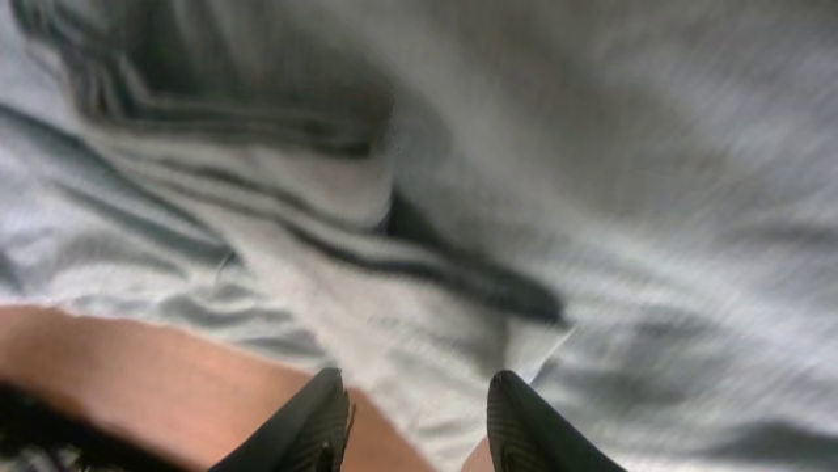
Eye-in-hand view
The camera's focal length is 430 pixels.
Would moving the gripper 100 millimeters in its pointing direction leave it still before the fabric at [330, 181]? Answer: No
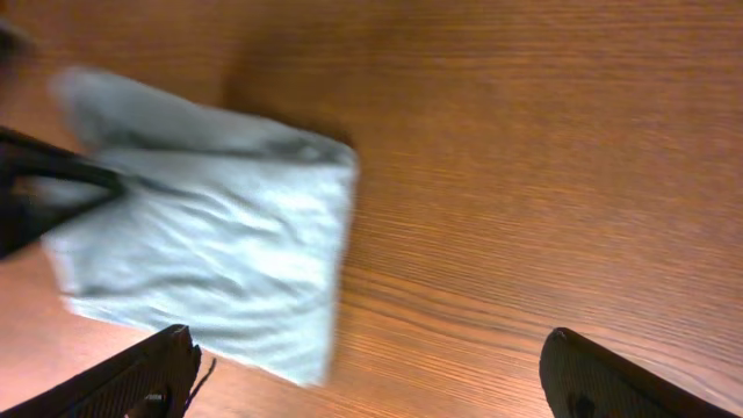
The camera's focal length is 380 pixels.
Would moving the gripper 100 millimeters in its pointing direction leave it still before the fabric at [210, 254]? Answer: Yes
